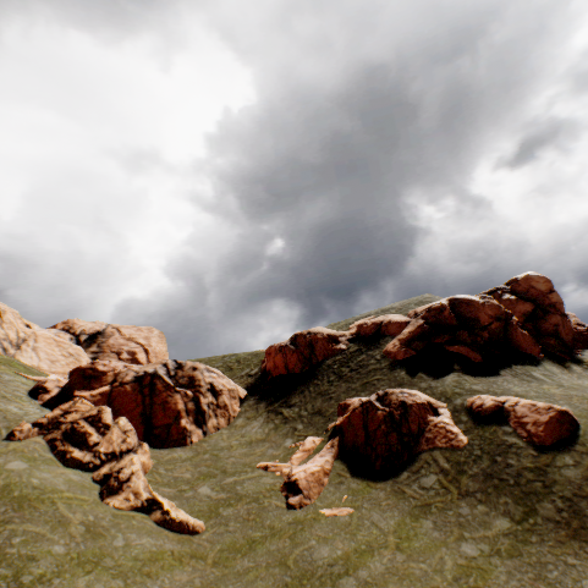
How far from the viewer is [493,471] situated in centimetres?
1757

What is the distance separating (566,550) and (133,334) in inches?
2393

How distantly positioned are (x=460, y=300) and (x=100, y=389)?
2746cm

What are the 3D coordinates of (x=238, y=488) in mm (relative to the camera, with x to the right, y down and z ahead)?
(-2714, 9948, 20631)

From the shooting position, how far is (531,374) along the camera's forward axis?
25.6 m

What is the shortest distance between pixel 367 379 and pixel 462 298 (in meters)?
10.3

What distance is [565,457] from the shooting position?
16836 millimetres

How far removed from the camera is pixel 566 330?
116 ft

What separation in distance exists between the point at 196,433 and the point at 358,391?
11475 millimetres

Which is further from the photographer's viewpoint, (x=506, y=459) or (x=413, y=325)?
(x=413, y=325)

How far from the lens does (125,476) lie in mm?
18491

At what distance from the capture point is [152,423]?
88.3ft

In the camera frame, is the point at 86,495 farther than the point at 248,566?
Yes

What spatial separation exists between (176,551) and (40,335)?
47.0 m

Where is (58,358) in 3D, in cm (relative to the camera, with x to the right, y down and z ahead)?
(-2903, 805, 5082)

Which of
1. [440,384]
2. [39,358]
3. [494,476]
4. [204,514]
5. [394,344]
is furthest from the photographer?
[39,358]

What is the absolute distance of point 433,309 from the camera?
98.9ft

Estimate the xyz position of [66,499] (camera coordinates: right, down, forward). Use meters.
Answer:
(-8.98, 8.19, 16.54)

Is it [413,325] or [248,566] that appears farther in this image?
[413,325]

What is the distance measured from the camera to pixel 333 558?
15.0 meters

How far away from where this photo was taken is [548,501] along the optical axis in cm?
1536

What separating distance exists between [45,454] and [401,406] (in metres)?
18.1

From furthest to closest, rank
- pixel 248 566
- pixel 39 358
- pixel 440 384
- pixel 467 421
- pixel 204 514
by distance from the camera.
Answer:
pixel 39 358 → pixel 440 384 → pixel 467 421 → pixel 204 514 → pixel 248 566
